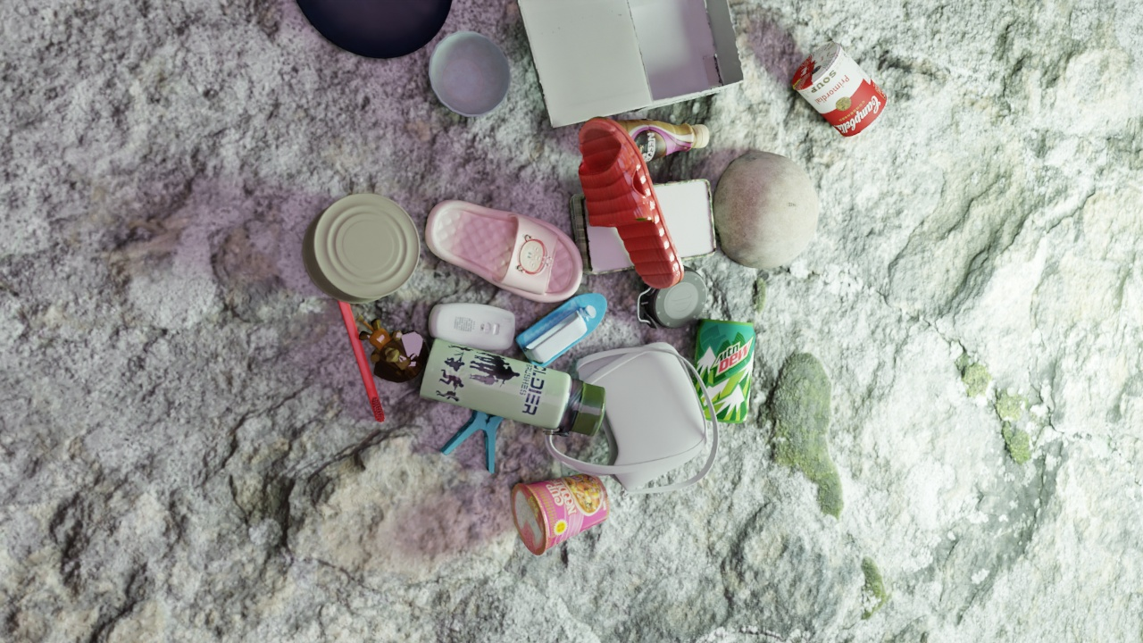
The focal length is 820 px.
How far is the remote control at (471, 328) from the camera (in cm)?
107.0
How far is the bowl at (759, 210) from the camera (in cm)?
121.1
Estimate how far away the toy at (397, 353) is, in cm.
101.6
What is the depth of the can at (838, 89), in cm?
123.7
